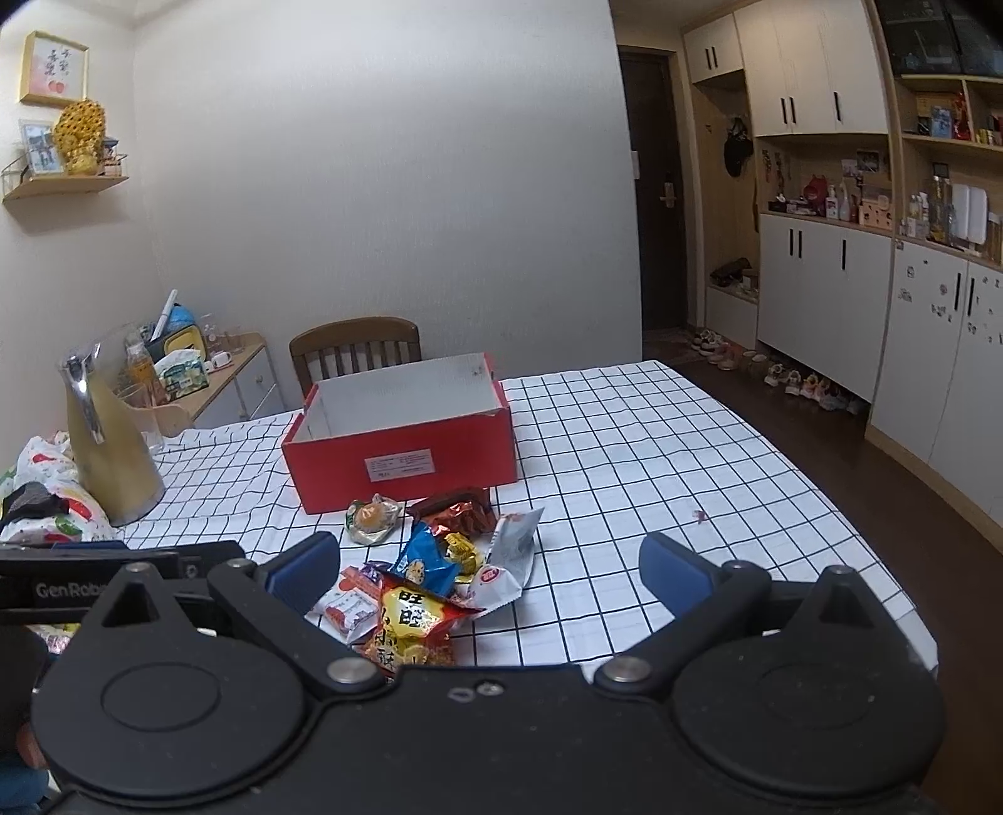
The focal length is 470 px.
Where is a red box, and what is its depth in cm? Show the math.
Pixel: (402, 456)
Edge pixels: (282, 452), (510, 414)
Size in the image = √((510 − 282)² + (452 − 414)²) = 231 px
Actual size ≈ 27.4 cm
Depth = focal length × actual size / size in the image = 470 × 27.4 / 231 = 55.7 cm
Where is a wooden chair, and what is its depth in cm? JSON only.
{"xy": [353, 348], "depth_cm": 143.7}
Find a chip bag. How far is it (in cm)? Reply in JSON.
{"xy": [407, 620], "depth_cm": 32.9}
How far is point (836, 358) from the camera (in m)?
1.84
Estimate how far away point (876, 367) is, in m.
1.58
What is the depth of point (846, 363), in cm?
178.0
